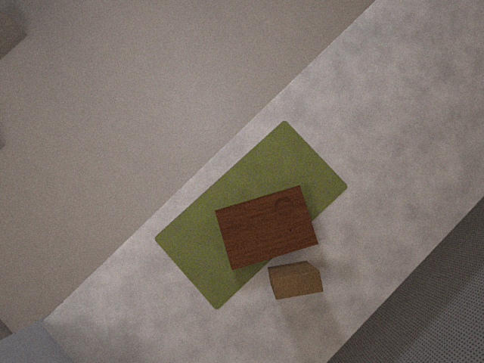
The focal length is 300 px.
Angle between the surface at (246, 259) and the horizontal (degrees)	0
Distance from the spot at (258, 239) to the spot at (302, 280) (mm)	145
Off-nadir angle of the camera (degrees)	5
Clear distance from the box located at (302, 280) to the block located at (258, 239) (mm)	25
